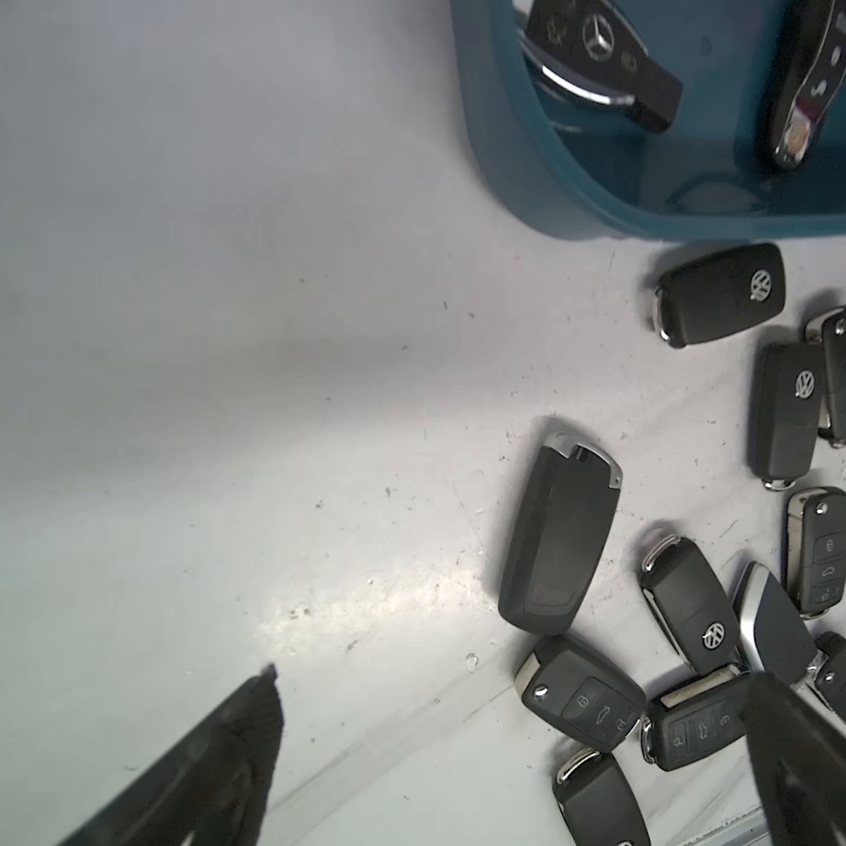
lens-to-black car key located at (x=571, y=498) distance ... 18.9 centimeters.
the black car key located at (x=571, y=498) L/R of the fingertips ... Right.
lateral correction for the black flip key located at (x=839, y=330) ... 17.4 centimeters right.
lens-to-black flip key located at (x=839, y=330) distance ... 23.7 centimeters.
